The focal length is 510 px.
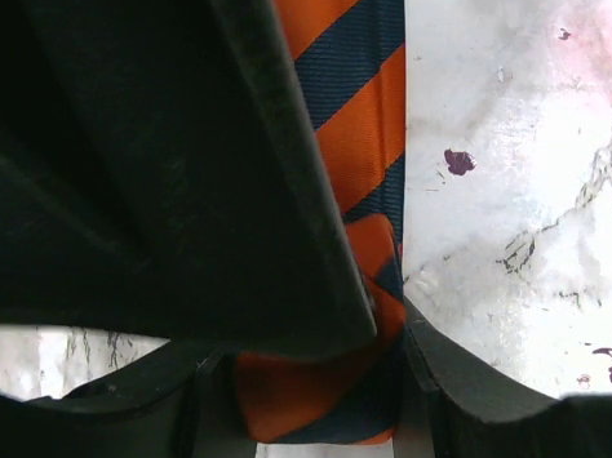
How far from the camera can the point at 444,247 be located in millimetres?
152

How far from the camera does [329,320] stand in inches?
2.79

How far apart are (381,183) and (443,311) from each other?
43 millimetres

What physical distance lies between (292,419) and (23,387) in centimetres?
10.1

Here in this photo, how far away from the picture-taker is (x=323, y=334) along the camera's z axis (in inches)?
2.88

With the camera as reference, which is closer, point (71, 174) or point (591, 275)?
point (71, 174)

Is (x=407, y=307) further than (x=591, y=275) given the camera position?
No

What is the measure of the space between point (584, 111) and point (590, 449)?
14.3cm

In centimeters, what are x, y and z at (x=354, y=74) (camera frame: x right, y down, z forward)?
(1.4, -4.5, 14.7)

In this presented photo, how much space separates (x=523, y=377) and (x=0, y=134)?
14.9 cm

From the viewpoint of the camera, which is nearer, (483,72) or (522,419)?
(522,419)

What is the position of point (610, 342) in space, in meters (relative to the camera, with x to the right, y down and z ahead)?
(0.092, 0.034, 0.144)

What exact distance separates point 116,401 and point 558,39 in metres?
0.15

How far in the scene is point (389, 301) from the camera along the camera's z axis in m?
0.13

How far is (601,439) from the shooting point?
0.099 ft

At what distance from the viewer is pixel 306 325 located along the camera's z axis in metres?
0.07

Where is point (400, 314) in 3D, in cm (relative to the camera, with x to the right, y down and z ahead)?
(2.3, 2.0, 12.0)

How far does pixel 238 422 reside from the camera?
4.25 inches

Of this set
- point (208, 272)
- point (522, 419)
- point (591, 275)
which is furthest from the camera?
point (591, 275)

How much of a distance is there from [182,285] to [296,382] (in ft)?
0.22

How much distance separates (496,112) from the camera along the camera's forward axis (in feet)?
0.49

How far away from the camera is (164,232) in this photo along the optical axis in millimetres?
56

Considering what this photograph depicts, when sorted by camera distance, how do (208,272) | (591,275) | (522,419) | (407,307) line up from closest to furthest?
1. (522,419)
2. (208,272)
3. (407,307)
4. (591,275)
